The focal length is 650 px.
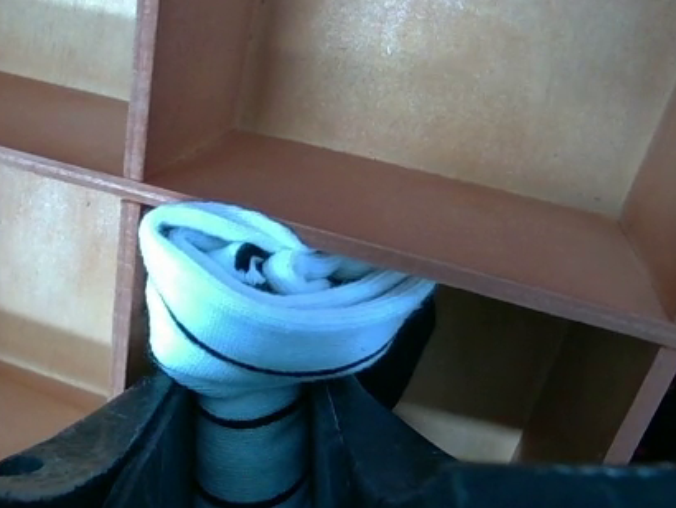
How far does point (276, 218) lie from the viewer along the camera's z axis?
98 mm

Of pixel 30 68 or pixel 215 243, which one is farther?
pixel 30 68

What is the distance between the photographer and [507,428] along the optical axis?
165 millimetres

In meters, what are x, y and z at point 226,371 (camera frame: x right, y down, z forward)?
(-0.017, 0.018, 0.097)

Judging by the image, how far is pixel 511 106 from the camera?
5.33 inches

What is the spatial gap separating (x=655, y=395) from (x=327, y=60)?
8.8 cm

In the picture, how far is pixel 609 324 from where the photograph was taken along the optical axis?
0.325 ft

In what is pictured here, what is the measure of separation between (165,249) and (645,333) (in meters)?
0.07

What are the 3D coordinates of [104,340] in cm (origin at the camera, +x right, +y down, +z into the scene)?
(-6.6, 2.5, 17.9)

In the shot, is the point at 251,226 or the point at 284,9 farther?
the point at 284,9

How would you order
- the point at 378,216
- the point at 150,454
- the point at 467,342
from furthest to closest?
1. the point at 467,342
2. the point at 378,216
3. the point at 150,454

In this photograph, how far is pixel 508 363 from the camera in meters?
0.16

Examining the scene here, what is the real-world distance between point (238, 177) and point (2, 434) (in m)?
0.10

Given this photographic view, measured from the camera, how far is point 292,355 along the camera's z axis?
0.307 ft

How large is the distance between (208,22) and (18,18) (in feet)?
0.21

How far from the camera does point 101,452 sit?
76mm

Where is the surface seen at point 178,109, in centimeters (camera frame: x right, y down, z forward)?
(-2.8, -2.6, 11.3)

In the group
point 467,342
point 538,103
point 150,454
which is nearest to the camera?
point 150,454

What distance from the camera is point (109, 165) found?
0.360ft

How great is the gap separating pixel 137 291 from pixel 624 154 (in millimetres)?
99

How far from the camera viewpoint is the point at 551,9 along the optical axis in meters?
0.13

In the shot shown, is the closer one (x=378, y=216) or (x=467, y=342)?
(x=378, y=216)
